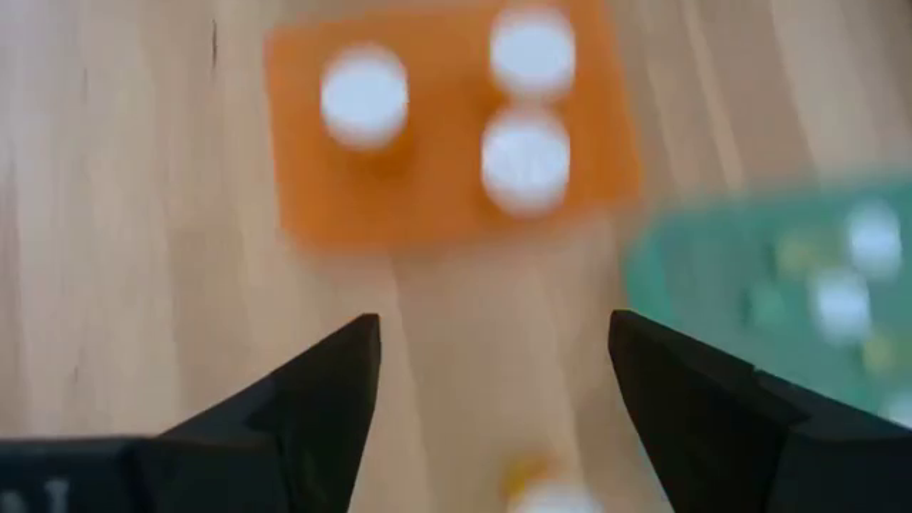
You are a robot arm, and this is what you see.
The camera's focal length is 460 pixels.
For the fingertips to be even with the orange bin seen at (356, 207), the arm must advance 19 cm.
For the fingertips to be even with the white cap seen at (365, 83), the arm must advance 15 cm.
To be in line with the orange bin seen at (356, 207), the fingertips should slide 7 cm left.
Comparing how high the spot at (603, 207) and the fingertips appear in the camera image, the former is higher.
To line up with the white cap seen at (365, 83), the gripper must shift left.
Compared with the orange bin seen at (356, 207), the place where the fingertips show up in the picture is lower.
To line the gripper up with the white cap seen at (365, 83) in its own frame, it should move 6 cm left and 6 cm up.
